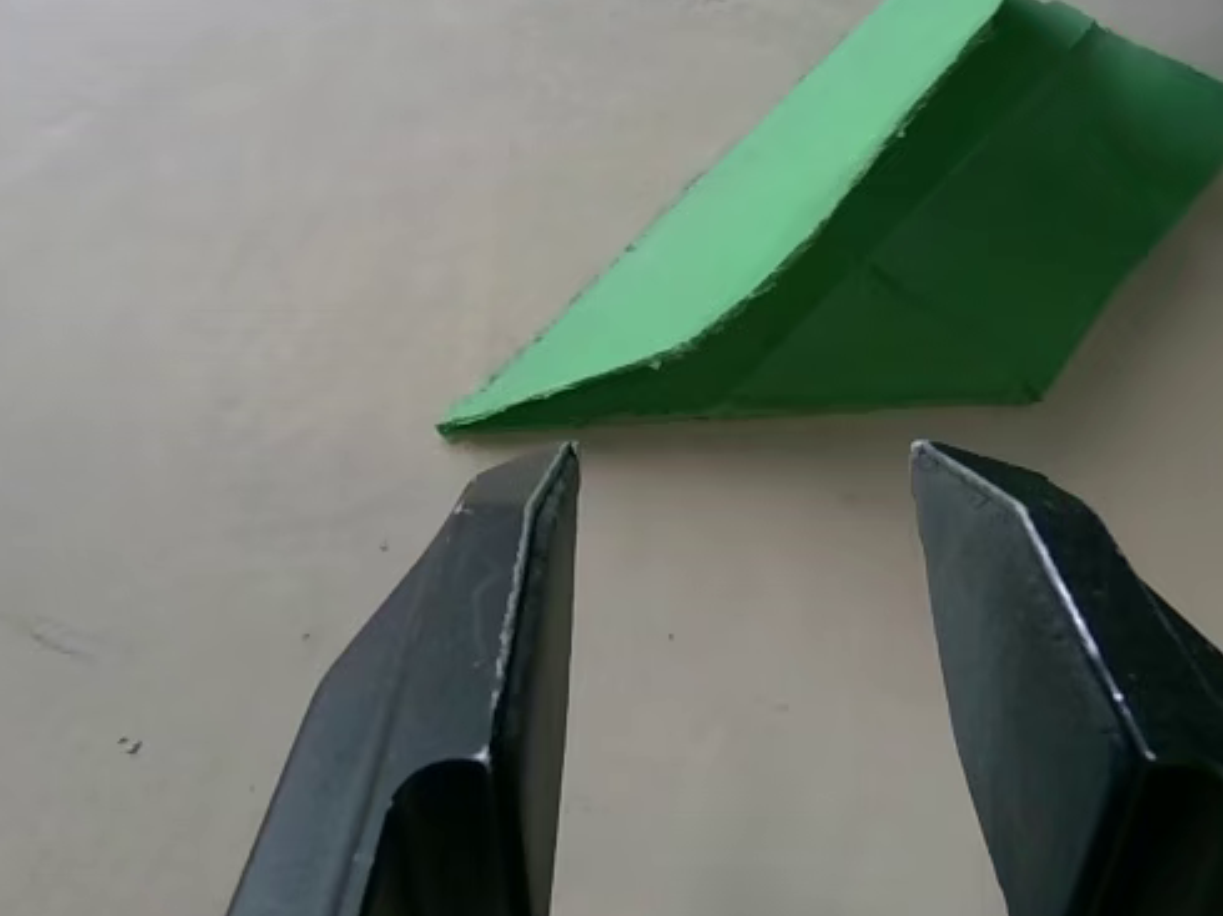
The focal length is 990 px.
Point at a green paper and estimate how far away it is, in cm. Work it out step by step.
Pixel: (914, 238)
Endpoints: (736, 148), (975, 400)
Size in pixels = √((975 − 736)² + (400 − 148)²) = 347 px
Physical size ≈ 6.4 cm
Depth = focal length × physical size / size in pixels = 990 × 6.4 / 347 = 18.3 cm
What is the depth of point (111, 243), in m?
0.171
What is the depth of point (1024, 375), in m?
0.172
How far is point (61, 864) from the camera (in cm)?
13.1
